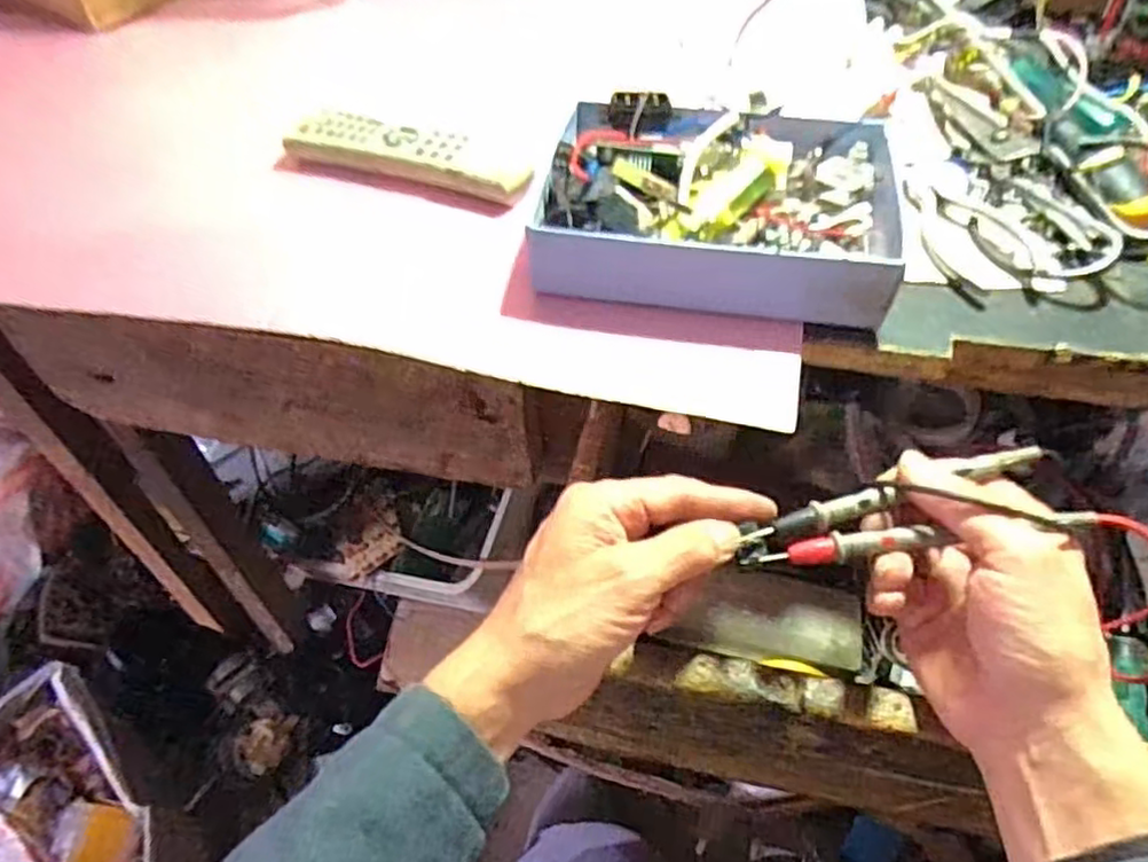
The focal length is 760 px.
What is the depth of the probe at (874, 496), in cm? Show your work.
Edge pixels: (742, 542), (1038, 445)
Real span parallel to the image plane ≈ 14.1 cm
Span in pixels = √((1038 - 742)² + (542 - 445)²) = 311 px
Distance = focal length · real span / span in pixels = 760 · 14.1 / 311 = 34.5 cm
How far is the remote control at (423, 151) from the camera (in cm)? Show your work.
Edge pixels: (291, 127), (531, 179)
Real span parallel to the image plane ≈ 15.2 cm
Span in pixels = √((531 - 291)² + (179 - 127)²) = 246 px
Distance = focal length · real span / span in pixels = 760 · 15.2 / 246 = 47.0 cm
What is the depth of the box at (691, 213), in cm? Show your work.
Edge pixels: (524, 230), (905, 270)
Real span parallel to the image plane ≈ 20.5 cm
Span in pixels = √((905 - 524)² + (270 - 230)²) = 383 px
Distance = focal length · real span / span in pixels = 760 · 20.5 / 383 = 40.7 cm
